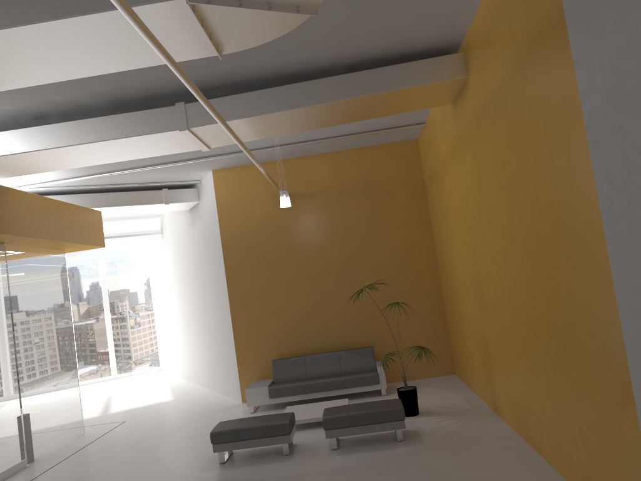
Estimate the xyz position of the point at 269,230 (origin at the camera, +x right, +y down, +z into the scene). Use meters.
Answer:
(-0.98, -0.19, 10.70)

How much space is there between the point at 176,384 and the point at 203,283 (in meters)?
3.57

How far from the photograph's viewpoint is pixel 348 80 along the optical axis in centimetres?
633

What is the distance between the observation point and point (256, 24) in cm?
434

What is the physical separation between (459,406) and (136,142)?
223 inches

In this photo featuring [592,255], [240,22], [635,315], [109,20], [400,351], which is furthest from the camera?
[400,351]

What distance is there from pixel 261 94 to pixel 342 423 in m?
4.03

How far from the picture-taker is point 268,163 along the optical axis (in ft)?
35.4

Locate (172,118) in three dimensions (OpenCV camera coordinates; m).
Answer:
(-1.71, -1.41, 6.43)

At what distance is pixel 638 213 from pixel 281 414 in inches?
205

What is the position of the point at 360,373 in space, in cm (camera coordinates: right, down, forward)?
(68, 227, 948)

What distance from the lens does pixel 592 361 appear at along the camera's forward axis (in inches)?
157

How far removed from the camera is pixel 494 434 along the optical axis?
6501 mm

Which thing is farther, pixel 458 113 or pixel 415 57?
pixel 458 113

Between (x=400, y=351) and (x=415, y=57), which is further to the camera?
(x=400, y=351)

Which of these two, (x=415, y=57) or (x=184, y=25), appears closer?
(x=184, y=25)

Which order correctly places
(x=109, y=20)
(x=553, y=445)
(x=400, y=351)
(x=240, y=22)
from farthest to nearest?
1. (x=400, y=351)
2. (x=553, y=445)
3. (x=240, y=22)
4. (x=109, y=20)

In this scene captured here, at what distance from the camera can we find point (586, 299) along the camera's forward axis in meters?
3.92

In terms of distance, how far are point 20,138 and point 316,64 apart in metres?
3.58

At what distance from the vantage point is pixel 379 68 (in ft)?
20.7

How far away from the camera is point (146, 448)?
8.13 metres

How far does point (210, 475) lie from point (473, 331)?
13.5 ft

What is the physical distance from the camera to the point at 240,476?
628 cm
